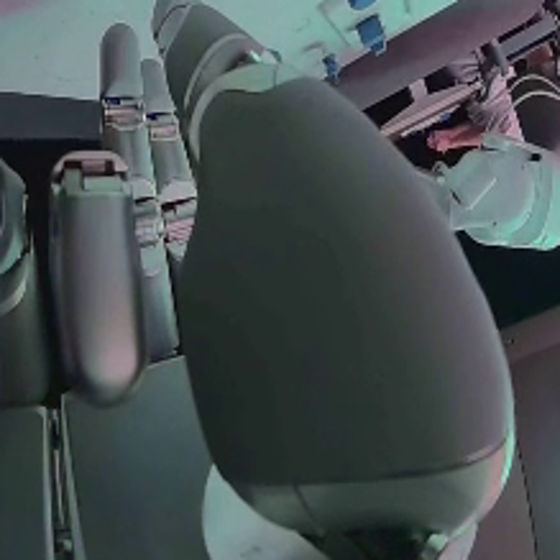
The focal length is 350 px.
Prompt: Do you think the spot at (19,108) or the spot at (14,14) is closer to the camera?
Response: the spot at (14,14)

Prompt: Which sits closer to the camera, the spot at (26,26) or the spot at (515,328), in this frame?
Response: the spot at (26,26)

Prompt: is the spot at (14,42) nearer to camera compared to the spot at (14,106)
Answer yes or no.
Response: yes

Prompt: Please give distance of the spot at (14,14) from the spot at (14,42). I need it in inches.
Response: approx. 1in

